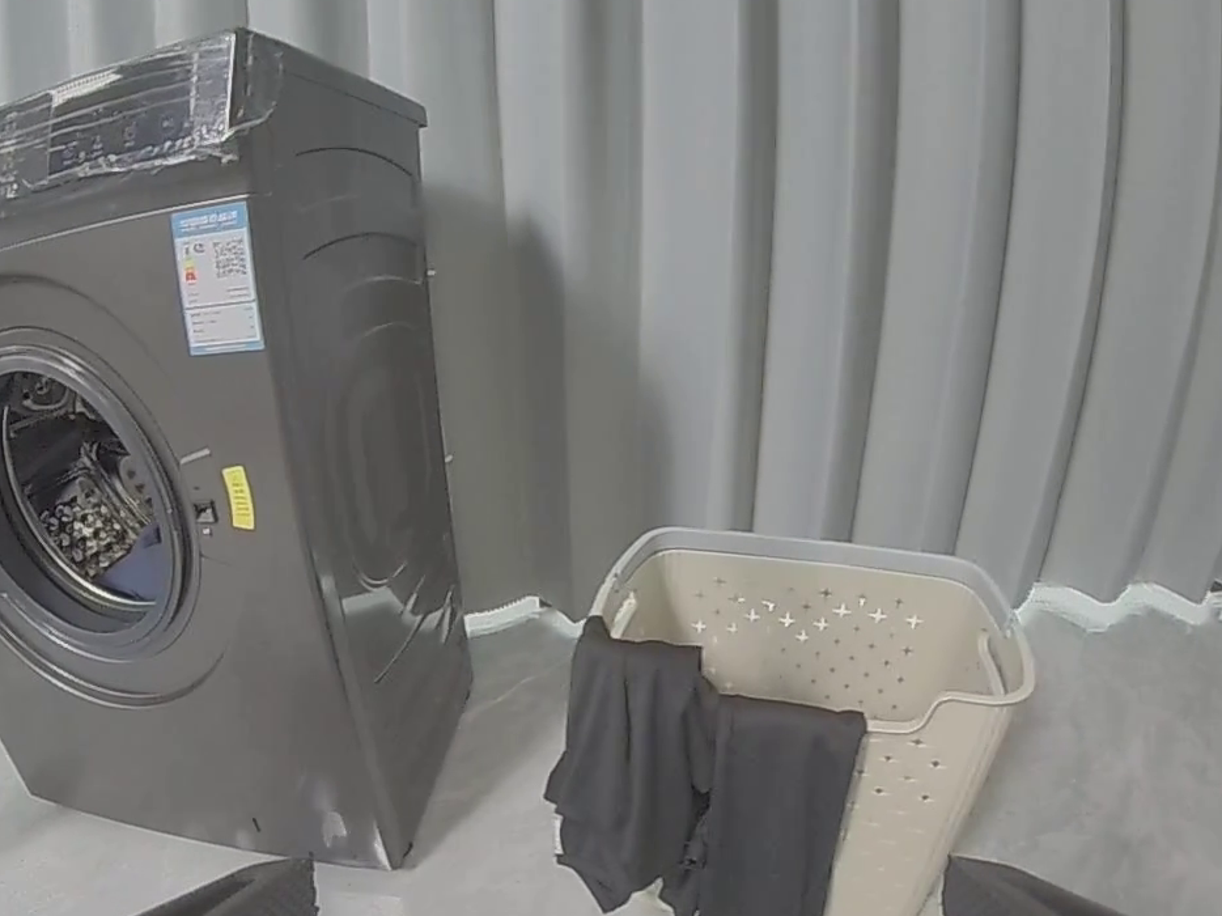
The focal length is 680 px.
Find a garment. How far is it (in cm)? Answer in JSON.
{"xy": [626, 779], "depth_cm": 53.2}
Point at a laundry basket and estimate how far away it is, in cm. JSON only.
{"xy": [913, 640], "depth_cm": 72.6}
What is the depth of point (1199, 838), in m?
0.682
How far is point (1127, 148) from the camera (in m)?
0.855
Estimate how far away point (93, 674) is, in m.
0.632
